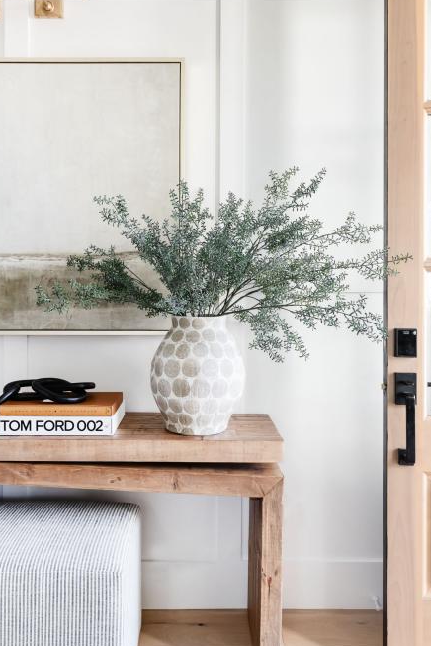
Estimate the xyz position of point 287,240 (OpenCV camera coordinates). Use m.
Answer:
(0.21, -0.24, 1.97)

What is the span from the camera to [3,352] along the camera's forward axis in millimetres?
2315

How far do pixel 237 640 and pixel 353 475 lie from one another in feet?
2.20

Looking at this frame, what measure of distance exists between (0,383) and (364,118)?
61.9 inches

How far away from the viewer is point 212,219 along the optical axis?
230cm

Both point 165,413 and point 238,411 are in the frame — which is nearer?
point 165,413

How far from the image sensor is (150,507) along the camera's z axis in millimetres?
2337

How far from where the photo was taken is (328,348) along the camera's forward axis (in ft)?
7.64

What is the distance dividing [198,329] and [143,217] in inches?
16.7

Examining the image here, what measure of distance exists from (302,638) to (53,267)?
1.49 m

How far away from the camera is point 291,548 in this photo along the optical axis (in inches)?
92.8

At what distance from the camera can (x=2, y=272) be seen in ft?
7.46

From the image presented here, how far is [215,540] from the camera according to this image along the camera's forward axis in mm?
2338

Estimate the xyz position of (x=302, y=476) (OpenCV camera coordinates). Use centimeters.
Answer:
(31, 54, 235)

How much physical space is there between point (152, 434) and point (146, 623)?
782 millimetres

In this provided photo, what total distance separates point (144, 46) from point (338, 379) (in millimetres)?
1337

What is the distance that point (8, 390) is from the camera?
2.04 metres

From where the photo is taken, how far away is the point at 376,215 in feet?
7.59

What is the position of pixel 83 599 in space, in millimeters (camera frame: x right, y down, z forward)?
(-337, 705, 1685)
